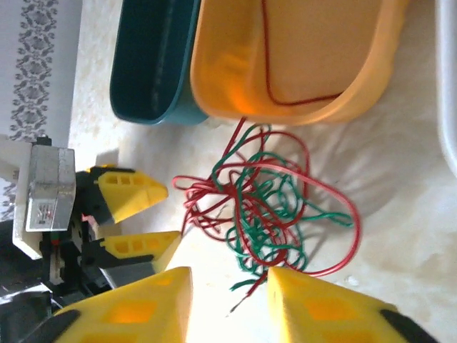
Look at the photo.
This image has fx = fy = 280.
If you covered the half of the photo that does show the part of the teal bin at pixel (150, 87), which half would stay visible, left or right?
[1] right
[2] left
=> 1
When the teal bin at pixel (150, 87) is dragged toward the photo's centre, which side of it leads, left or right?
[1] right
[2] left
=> 1
